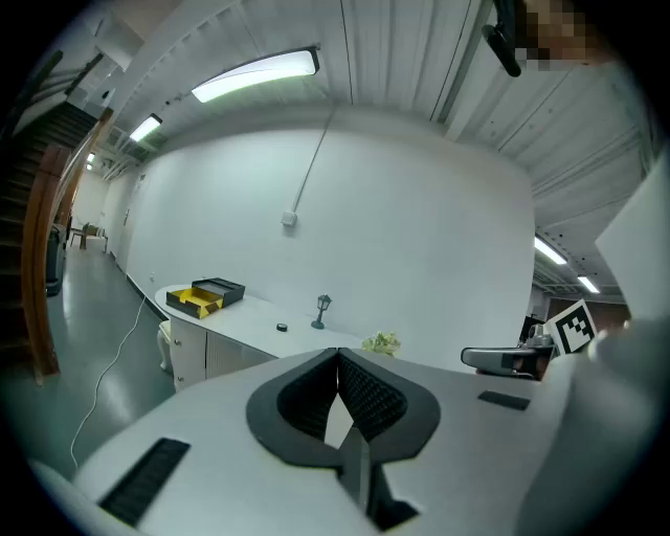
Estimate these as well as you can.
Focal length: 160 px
The range from the camera to the spot at pixel (285, 131) is forty-four inches.
The distance from the spot at pixel (285, 131) to the spot at pixel (296, 190) is twenty-eight inches.
Taking depth into account, the spot at pixel (260, 320) and the spot at pixel (441, 306) are forty-two inches apart.
The spot at pixel (260, 320) is at a depth of twenty-seven inches.
The depth of the spot at pixel (292, 140) is forty-four inches.
